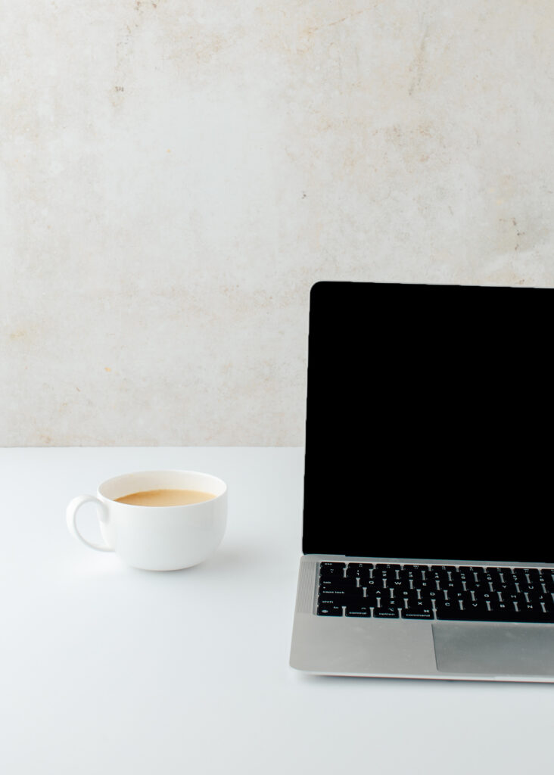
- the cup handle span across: 3.0 centimetres
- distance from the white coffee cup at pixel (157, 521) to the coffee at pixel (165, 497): 6.9 centimetres
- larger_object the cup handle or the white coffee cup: the white coffee cup
